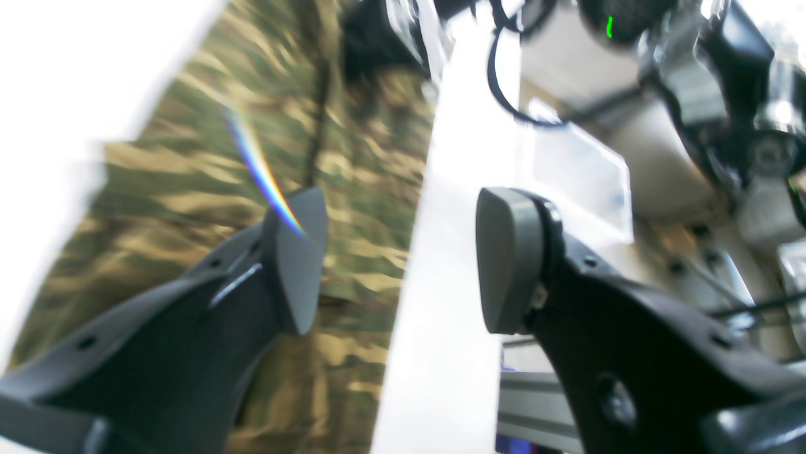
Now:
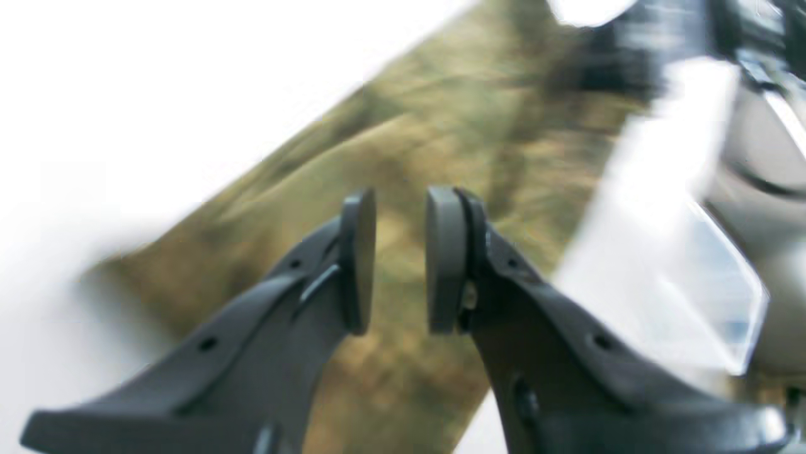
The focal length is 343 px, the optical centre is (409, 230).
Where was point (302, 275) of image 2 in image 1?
on the gripper
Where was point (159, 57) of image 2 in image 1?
out of view
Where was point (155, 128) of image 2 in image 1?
out of view
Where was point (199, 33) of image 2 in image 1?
out of view
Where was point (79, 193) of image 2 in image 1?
out of view
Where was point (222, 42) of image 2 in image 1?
out of view
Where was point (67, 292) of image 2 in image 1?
out of view
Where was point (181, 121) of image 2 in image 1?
out of view
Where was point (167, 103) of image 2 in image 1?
out of view
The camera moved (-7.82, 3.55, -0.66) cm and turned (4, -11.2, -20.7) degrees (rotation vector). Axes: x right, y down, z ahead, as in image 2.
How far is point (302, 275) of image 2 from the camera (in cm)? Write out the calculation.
In image 1: it moves with the camera, so can't triangulate
Estimated depth ≈ 7.3 cm
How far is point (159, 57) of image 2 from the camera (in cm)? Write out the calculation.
In image 1: out of view, so can't triangulate
Estimated depth ≈ 20.1 cm
